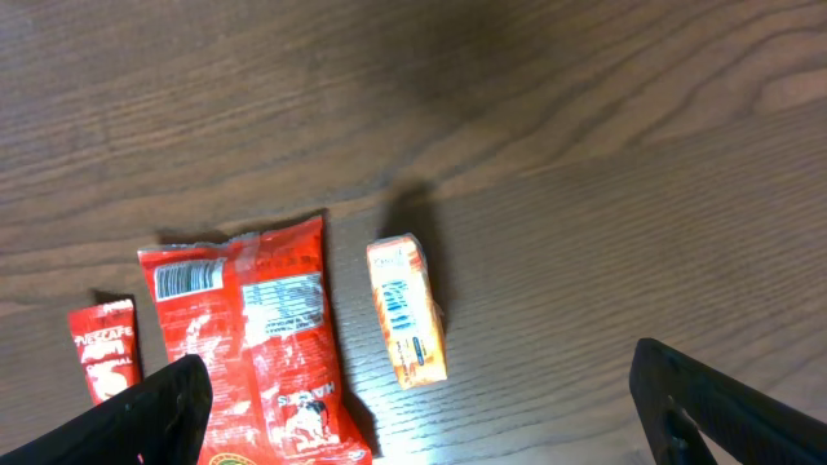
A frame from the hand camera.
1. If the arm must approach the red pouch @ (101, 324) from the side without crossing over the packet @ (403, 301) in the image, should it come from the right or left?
Left.
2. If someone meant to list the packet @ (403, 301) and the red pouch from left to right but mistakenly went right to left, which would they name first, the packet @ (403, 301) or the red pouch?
The packet.
